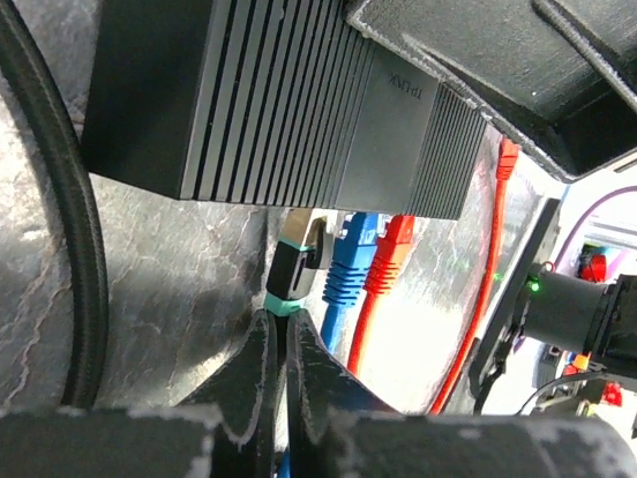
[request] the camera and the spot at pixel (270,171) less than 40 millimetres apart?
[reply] no
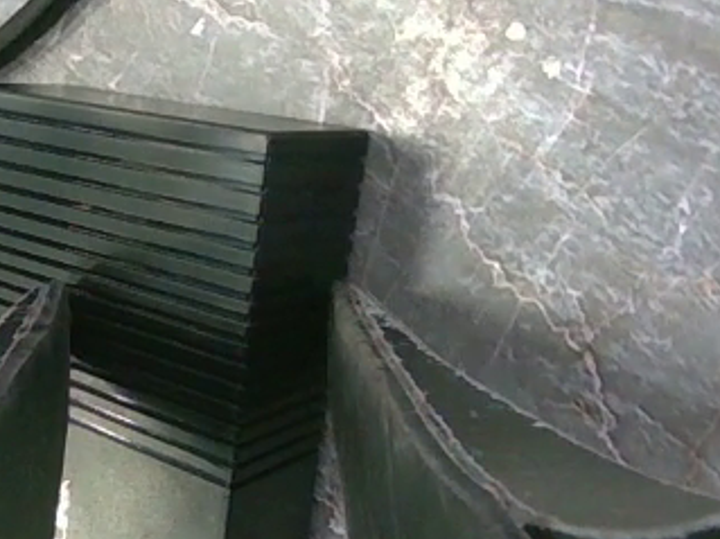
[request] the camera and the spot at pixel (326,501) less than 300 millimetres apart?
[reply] yes
